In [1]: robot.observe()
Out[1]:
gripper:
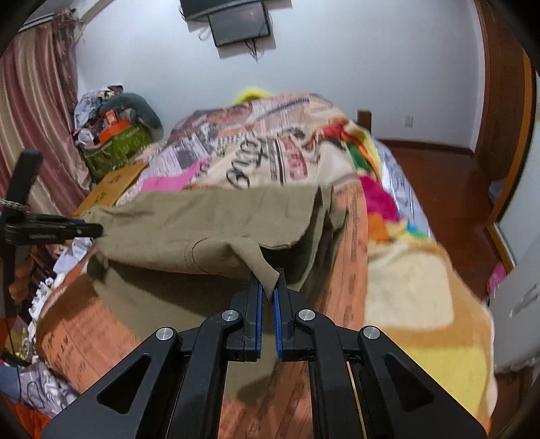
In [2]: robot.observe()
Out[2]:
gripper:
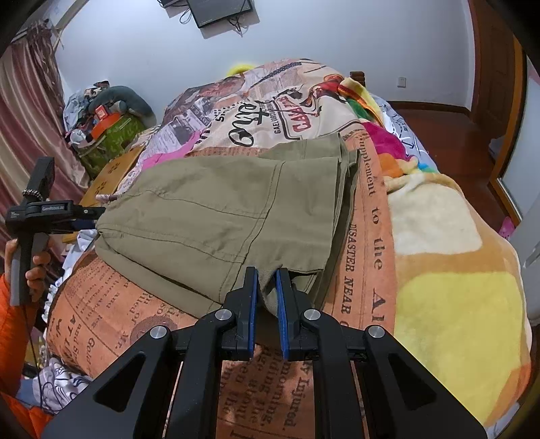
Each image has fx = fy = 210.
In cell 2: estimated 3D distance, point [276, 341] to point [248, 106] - 50.5 centimeters
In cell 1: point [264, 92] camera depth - 132.3 centimeters
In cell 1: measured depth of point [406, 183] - 36.5 centimeters
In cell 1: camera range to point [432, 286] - 17.8 centimeters
